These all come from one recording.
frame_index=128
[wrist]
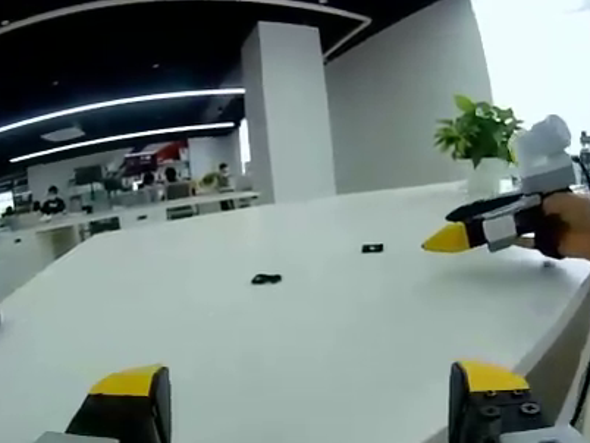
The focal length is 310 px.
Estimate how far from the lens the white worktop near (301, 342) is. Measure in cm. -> 20.4 cm
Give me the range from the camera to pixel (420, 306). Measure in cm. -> 23.4 cm
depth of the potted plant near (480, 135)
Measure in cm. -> 94.0 cm
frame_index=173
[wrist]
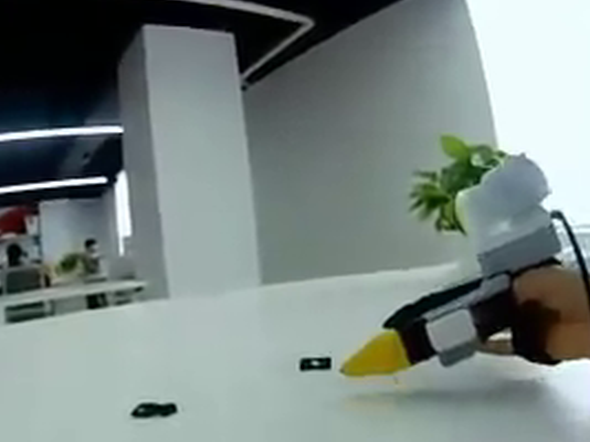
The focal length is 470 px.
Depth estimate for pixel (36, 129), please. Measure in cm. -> 430.5 cm
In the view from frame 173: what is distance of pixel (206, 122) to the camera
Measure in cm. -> 325.5 cm
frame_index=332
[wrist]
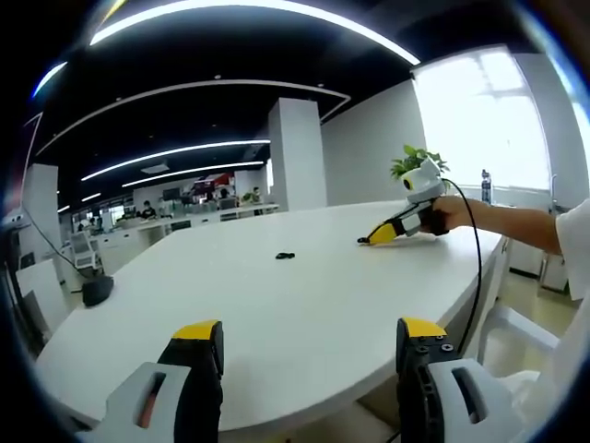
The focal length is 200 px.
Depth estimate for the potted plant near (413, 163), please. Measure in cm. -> 96.7 cm
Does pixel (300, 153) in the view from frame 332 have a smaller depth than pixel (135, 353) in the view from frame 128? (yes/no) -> no
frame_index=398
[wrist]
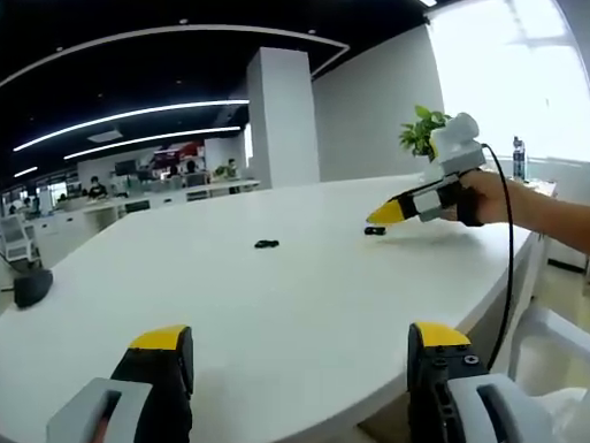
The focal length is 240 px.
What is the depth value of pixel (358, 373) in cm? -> 10.6 cm
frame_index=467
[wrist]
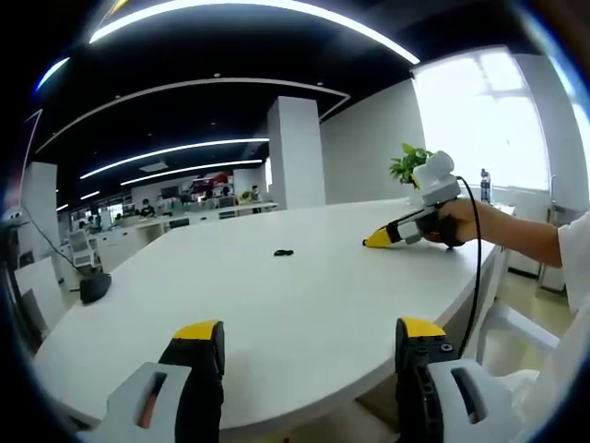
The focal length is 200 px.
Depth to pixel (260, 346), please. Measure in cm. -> 11.4 cm
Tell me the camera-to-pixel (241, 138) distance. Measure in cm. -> 430.8 cm
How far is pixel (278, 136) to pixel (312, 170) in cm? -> 81.1 cm
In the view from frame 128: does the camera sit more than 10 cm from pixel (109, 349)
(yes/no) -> yes
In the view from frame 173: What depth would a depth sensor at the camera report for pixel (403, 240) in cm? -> 313.0 cm
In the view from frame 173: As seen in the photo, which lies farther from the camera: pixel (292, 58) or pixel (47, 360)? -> pixel (292, 58)
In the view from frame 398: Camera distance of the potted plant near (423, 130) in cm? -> 97.8 cm
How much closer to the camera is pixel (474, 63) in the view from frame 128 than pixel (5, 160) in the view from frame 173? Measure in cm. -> 254.7 cm
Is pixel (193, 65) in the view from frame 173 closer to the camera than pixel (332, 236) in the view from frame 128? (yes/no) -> no
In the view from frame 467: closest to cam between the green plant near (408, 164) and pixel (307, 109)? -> the green plant near (408, 164)
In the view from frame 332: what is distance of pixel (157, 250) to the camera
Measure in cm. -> 49.0 cm
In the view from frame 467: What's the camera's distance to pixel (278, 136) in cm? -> 288.8 cm
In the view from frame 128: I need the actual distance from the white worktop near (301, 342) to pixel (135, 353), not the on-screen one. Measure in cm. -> 12.6 cm
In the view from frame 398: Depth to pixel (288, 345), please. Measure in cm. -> 13.6 cm
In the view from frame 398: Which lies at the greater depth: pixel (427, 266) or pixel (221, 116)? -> pixel (221, 116)
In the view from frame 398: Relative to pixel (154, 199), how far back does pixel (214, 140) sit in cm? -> 288.2 cm
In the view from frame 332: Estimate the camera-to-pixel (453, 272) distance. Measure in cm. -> 19.6 cm
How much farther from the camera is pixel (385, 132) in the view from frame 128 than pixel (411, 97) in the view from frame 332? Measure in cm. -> 136.9 cm
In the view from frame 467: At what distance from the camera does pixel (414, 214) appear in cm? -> 28.5 cm
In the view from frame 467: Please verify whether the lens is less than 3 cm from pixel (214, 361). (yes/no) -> no
